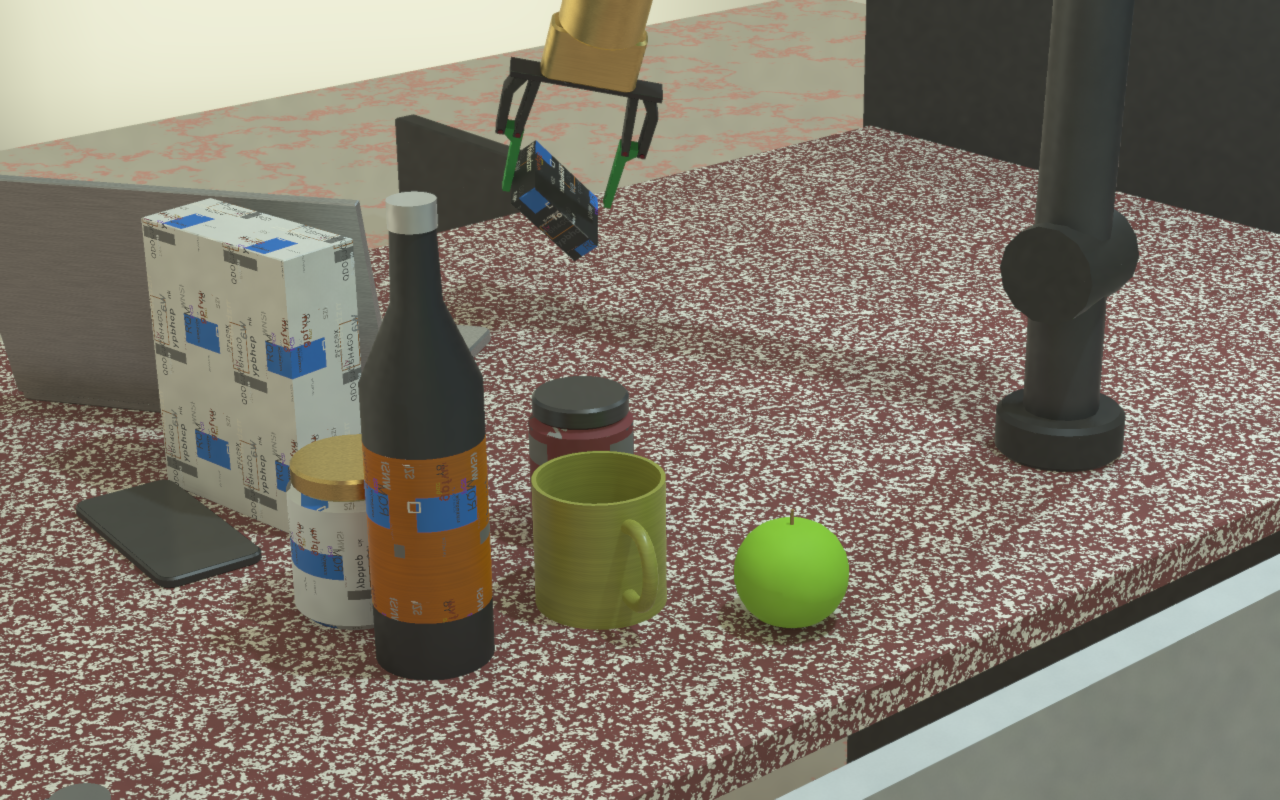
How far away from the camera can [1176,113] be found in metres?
2.244

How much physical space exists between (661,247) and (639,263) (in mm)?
54

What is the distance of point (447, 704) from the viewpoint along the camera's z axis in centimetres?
134.3

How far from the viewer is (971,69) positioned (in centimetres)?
244.5

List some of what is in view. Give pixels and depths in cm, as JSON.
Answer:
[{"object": "phone", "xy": [168, 533], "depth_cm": 155.5}, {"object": "box", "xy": [249, 348], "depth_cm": 153.7}]

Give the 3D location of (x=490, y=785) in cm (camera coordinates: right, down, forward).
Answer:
(-8.5, 22.0, 125.7)

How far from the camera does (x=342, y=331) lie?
5.049 feet

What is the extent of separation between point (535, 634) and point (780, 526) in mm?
174

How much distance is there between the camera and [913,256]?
7.005 ft

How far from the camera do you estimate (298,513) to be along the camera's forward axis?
4.632 feet

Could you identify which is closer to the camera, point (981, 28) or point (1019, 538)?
point (1019, 538)

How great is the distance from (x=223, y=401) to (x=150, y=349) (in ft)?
0.646

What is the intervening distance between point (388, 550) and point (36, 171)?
461.8 centimetres

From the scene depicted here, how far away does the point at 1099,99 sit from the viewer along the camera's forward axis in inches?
61.46

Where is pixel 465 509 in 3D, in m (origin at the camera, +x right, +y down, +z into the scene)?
(-0.106, 0.067, 1.338)

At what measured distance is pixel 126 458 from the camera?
5.581ft

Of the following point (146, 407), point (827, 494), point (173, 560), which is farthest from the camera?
point (146, 407)

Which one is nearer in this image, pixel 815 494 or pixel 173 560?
pixel 173 560
